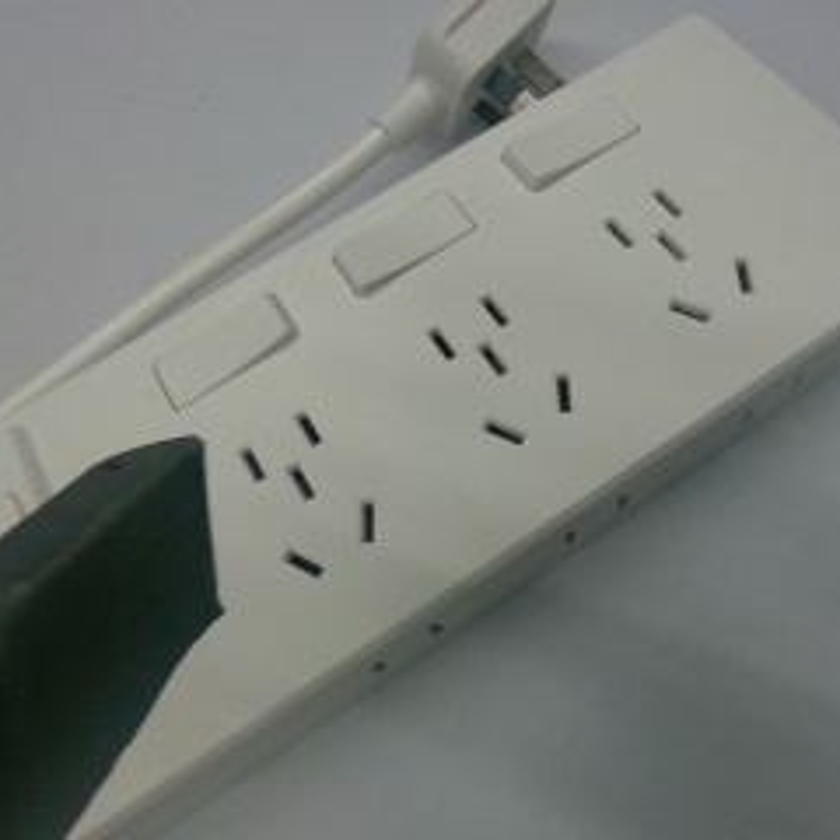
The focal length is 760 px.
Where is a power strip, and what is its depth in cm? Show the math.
Pixel: (505, 351)
Edges: (315, 236), (540, 570)
Size in the image = sqrt((540 - 315)^2 + (570 - 236)^2) = 403 px
Physical size: about 8.7 cm
Depth = focal length * physical size / size in the image = 760 * 8.7 / 403 = 16.4 cm
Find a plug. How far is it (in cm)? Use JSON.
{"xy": [474, 47], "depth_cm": 17.6}
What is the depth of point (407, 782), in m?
0.144
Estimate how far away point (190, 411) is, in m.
0.154
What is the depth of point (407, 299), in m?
0.159
